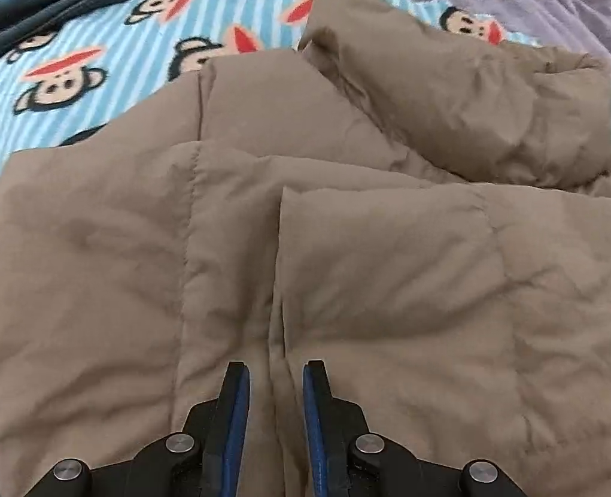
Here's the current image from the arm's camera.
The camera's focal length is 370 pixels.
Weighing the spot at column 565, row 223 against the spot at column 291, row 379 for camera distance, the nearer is the spot at column 291, row 379.
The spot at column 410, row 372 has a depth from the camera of one hundred twenty-four millimetres.
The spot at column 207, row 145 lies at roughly one hundred forty-four millimetres from the camera.
